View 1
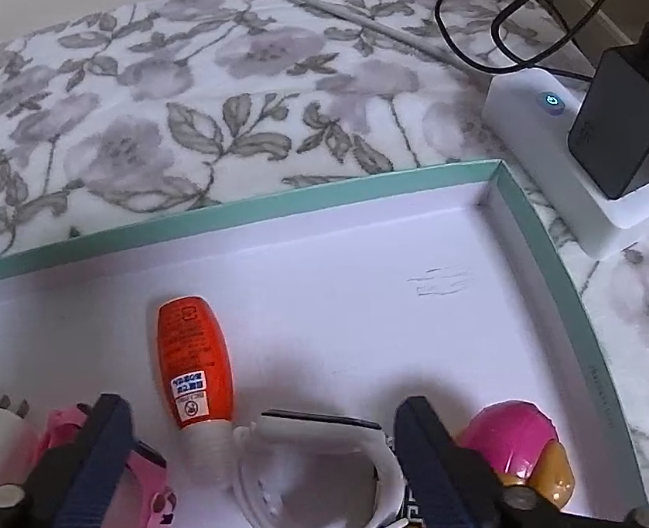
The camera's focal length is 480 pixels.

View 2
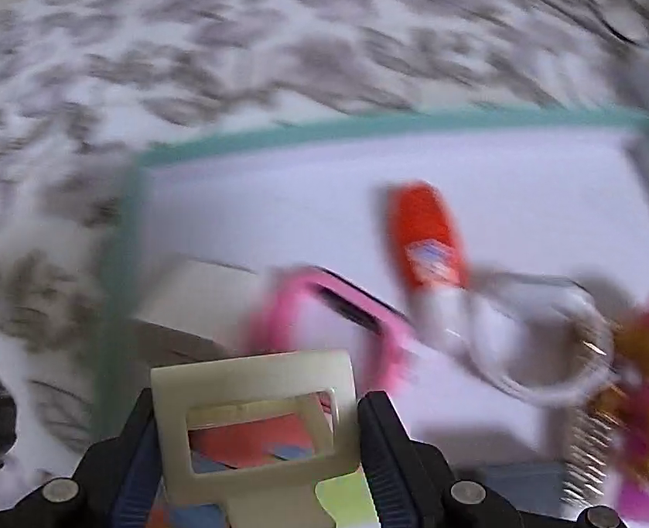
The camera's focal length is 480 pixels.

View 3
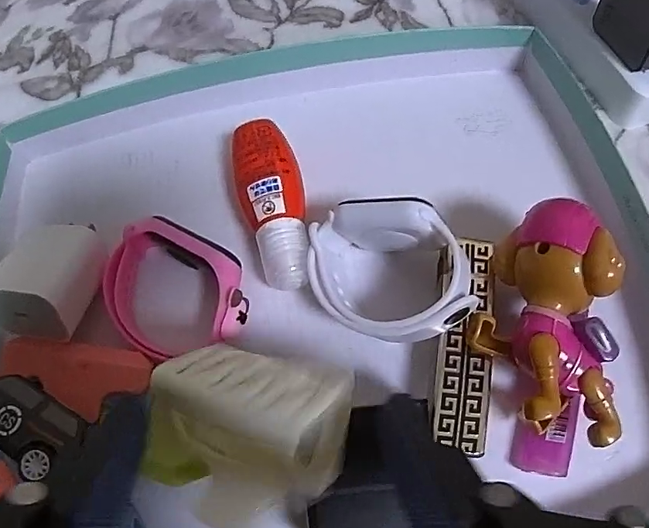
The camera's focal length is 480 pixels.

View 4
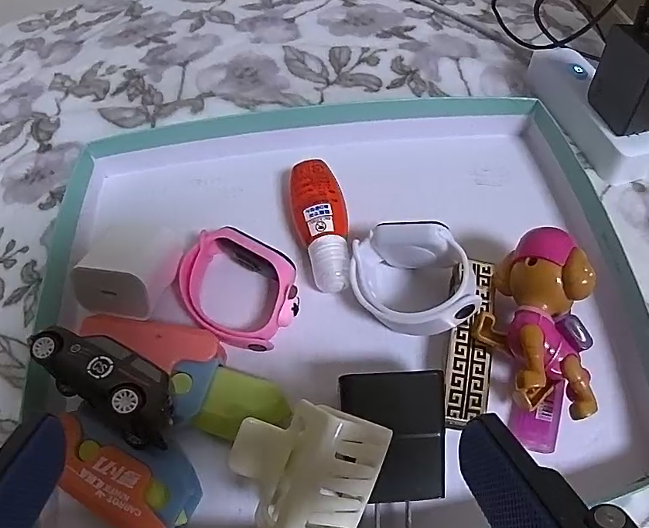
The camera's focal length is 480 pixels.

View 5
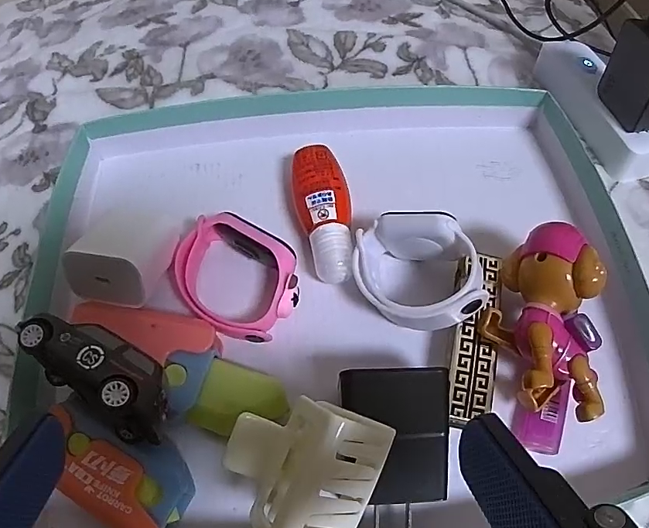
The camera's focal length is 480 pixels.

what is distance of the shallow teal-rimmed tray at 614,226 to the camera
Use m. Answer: 0.22
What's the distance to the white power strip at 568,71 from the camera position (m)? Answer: 0.28
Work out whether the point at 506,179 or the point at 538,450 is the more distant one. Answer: point at 506,179
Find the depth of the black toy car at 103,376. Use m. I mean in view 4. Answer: 0.16
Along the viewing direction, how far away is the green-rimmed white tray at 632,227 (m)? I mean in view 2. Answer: 0.22
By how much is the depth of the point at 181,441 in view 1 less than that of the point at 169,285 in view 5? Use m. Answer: 0.05
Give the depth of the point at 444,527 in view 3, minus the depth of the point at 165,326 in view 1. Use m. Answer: -0.11
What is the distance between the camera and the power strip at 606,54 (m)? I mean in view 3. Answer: 0.21
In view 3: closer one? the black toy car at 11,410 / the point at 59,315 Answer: black toy car at 11,410
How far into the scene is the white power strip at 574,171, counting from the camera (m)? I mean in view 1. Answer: 0.21
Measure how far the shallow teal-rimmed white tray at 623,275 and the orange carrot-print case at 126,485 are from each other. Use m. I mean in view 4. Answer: 0.25
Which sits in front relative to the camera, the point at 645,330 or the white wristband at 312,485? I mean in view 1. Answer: white wristband at 312,485
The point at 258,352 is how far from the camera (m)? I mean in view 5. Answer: 0.21
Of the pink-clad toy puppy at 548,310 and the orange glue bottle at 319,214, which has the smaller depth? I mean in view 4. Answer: pink-clad toy puppy
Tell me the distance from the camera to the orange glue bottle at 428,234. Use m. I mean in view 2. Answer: 0.20
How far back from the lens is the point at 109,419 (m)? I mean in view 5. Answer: 0.15
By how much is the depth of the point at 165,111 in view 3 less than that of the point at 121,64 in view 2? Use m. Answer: 0.09
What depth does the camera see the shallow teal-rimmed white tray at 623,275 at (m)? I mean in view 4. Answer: 0.21
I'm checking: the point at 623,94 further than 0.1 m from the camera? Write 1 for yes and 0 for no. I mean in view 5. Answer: 1
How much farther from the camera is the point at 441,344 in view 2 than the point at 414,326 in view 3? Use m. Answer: 0.04
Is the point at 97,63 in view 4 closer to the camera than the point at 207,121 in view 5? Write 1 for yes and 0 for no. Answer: 0
